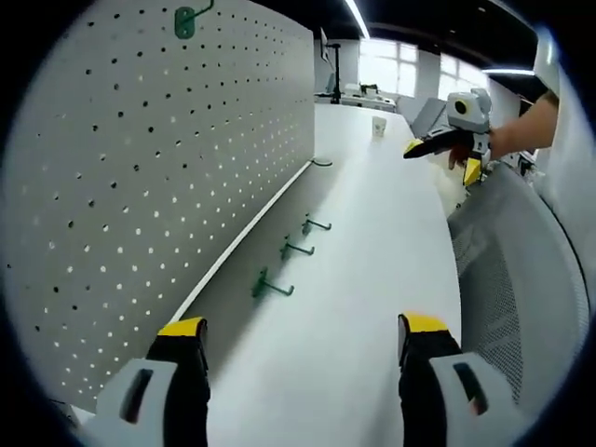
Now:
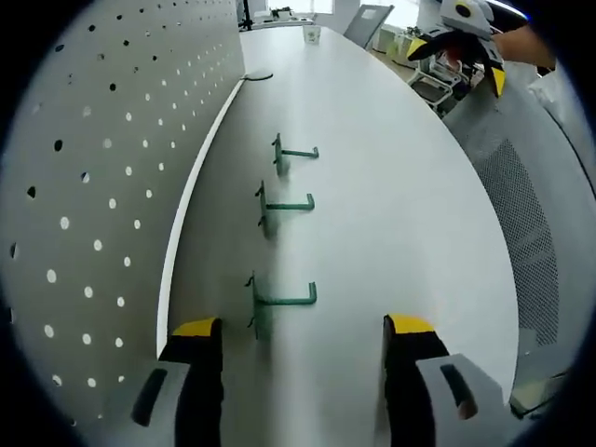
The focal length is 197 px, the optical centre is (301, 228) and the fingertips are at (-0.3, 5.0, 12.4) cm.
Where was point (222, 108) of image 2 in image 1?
[287, 181]
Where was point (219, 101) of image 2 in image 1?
[284, 176]
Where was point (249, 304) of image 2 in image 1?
[258, 282]
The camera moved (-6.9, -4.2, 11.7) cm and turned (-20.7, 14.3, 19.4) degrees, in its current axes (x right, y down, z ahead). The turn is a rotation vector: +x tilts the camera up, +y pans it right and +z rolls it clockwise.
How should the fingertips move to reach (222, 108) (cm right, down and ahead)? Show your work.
In image 1: (287, 181)
Lens distortion: too large to triangulate
Estimated depth ≈ 22.3 cm
Right of the camera ≈ -11.1 cm
Down from the camera ≈ -16.8 cm
Offset = (right, down, depth) - fingertips = (-11.1, -16.8, 22.3) - (-0.3, 5.0, 12.4) = (-10.8, -21.8, 9.9) cm
Between the fingers? no
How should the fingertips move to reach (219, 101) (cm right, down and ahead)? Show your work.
In image 1: (284, 176)
Lens distortion: too large to triangulate
Estimated depth ≈ 20.8 cm
Right of the camera ≈ -11.0 cm
Down from the camera ≈ -17.1 cm
Offset = (right, down, depth) - fingertips = (-11.0, -17.1, 20.8) - (-0.3, 5.0, 12.4) = (-10.7, -22.1, 8.4) cm
Between the fingers? no
